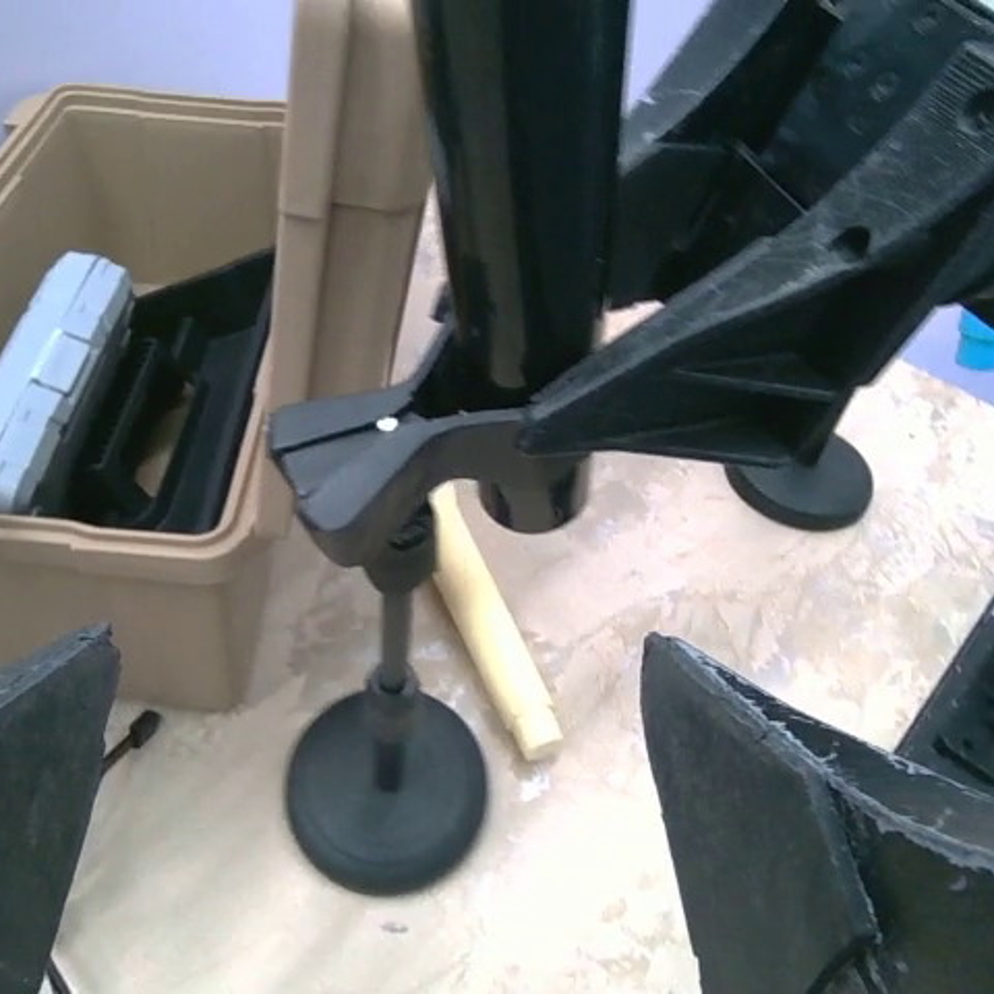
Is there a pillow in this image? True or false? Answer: false
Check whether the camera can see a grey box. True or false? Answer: true
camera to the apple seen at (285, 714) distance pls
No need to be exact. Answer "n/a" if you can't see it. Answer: n/a
